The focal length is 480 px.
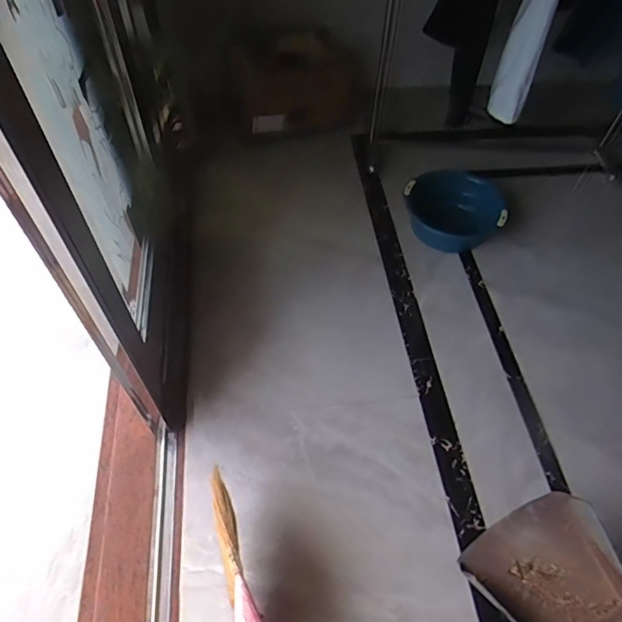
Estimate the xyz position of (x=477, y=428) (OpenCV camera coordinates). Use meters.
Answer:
(0.456, 0.323, 1.322)

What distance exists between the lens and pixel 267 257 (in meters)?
1.583

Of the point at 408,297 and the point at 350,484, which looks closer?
the point at 350,484

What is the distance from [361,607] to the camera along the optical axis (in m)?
1.071

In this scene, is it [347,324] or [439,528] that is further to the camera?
[347,324]

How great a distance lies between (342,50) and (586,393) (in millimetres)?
1376

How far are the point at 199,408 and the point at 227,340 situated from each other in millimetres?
230

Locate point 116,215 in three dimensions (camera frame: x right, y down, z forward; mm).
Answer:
(-407, -199, 1008)

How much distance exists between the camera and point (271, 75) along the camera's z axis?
187.2 cm

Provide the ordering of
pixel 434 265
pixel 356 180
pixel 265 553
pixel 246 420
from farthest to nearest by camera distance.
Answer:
1. pixel 356 180
2. pixel 434 265
3. pixel 246 420
4. pixel 265 553

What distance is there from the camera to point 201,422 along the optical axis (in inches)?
52.32

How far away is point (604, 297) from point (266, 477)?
1193 mm

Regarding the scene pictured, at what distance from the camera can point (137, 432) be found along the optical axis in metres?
1.253

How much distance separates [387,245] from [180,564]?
1.130 m

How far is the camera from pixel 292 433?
1.253m

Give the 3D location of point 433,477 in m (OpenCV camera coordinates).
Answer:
(0.313, 0.426, 1.231)

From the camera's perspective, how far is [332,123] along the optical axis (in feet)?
6.413

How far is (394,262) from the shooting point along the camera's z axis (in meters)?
1.615

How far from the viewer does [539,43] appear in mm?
1442

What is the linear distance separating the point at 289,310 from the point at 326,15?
102.1 cm

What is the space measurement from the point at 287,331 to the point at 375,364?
300 mm

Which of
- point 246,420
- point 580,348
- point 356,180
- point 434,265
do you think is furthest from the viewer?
point 356,180
